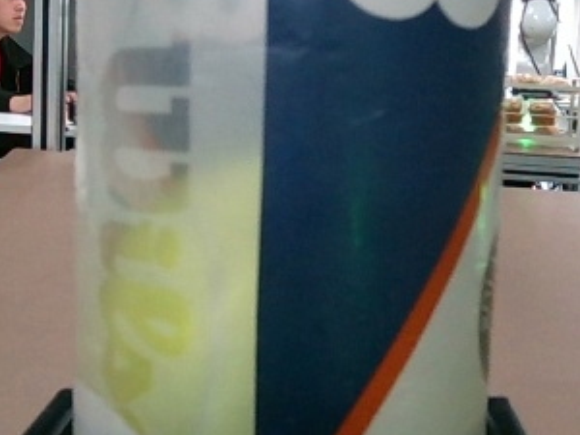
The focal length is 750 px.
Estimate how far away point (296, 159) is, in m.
0.10
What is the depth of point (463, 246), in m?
0.11
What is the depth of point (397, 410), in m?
0.10
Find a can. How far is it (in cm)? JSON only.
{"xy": [289, 138], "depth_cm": 9.7}
